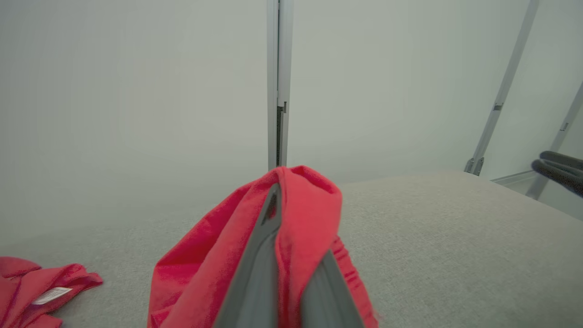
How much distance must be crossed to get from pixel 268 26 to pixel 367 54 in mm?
329

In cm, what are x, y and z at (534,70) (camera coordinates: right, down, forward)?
(110.6, -47.7, 95.1)

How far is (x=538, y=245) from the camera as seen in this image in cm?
35.3

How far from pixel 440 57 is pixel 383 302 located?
2.979 ft

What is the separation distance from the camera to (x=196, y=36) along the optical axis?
548mm

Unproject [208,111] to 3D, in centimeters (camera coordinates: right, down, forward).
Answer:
(-23.5, -18.1, 63.2)

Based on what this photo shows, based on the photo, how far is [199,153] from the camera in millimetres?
674

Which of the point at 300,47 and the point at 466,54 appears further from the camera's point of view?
the point at 466,54

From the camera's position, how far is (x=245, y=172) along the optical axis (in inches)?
29.63

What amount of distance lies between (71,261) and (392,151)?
98.2 cm

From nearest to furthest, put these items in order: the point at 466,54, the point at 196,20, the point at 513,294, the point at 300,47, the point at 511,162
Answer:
the point at 513,294 < the point at 196,20 < the point at 300,47 < the point at 466,54 < the point at 511,162

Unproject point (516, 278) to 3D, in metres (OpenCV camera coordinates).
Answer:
(0.309, 0.142, 0.291)

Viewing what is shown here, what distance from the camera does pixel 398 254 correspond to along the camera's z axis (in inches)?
12.38

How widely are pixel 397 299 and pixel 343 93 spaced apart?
2.118 ft

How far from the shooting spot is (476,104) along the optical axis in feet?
3.142

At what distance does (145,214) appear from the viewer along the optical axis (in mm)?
689

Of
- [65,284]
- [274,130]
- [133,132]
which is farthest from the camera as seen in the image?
[274,130]

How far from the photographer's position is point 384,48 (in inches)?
28.38

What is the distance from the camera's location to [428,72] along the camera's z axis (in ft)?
2.665

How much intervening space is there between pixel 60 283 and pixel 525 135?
1.774 metres

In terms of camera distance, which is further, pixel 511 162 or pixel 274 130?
pixel 511 162

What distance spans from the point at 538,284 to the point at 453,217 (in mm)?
149

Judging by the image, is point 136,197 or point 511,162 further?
point 511,162
